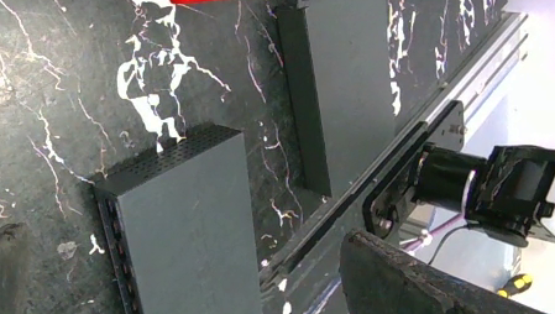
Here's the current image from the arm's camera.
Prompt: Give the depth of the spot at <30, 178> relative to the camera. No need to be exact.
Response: 0.26 m

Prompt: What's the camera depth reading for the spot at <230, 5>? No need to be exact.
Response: 0.34 m

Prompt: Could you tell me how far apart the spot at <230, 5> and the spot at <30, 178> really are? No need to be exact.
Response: 0.17 m

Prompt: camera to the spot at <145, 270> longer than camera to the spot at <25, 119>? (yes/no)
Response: yes

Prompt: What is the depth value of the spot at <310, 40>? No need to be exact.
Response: 0.37 m

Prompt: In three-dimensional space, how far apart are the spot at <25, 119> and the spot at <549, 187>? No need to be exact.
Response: 0.44 m

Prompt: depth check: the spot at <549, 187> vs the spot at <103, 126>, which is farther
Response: the spot at <549, 187>

